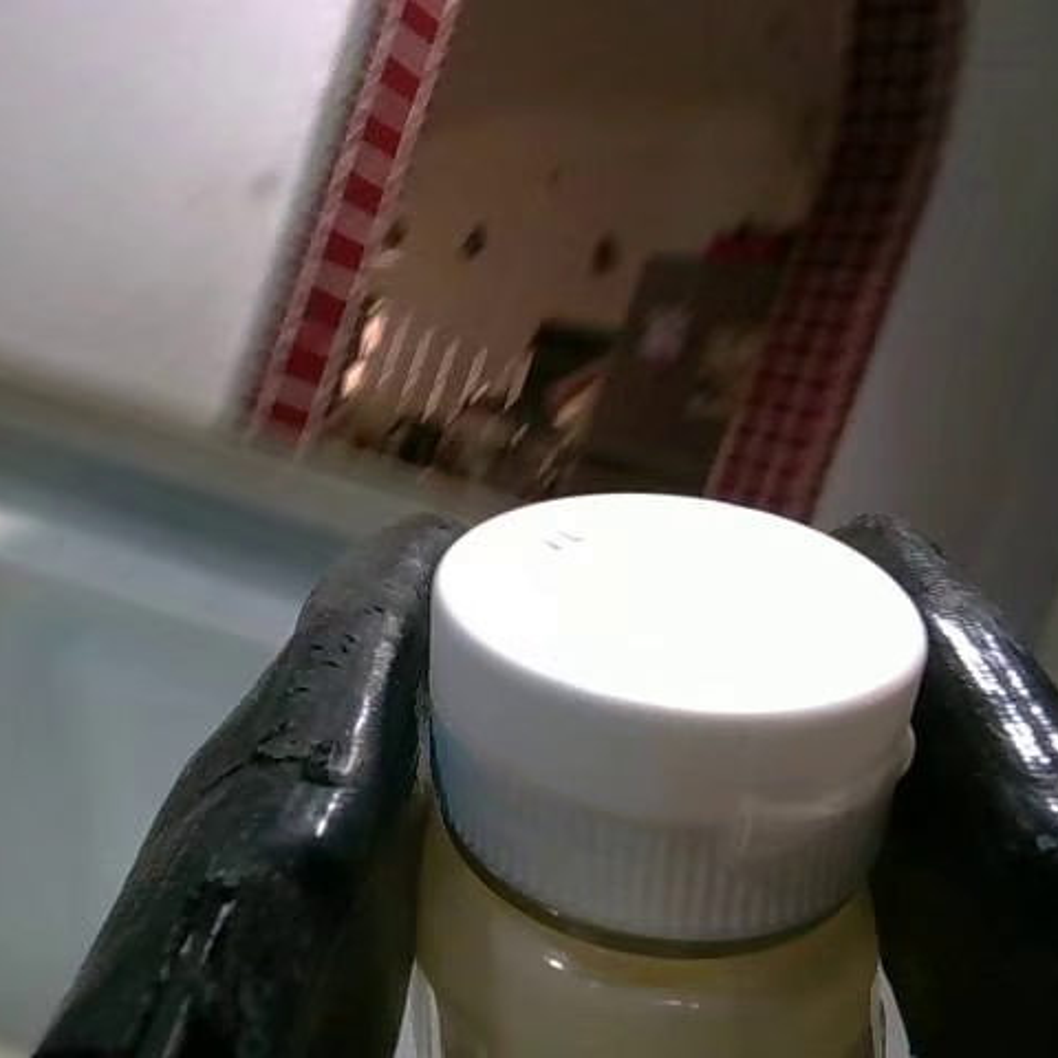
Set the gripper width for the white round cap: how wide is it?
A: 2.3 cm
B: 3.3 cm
B: 3.3 cm
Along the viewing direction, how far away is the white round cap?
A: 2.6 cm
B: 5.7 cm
B: 5.7 cm
